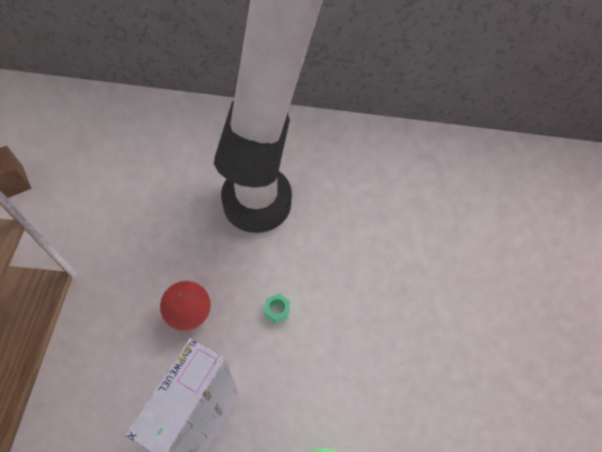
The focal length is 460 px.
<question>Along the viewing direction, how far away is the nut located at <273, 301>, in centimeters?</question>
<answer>The nut located at <273, 301> sits about 61.5 centimeters away.</answer>
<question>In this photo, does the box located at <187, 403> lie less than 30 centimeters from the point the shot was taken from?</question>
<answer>No</answer>
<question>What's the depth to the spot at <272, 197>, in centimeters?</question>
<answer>65.0 centimeters, roughly.</answer>
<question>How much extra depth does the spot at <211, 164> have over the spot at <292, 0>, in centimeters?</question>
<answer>About 36.4 centimeters further away.</answer>
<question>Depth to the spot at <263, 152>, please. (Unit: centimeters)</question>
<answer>52.7 centimeters or so.</answer>
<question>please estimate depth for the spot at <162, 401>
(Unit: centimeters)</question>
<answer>Around 39.2 centimeters.</answer>
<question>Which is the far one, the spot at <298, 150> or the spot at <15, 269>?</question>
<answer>The farther one is the spot at <298, 150>.</answer>
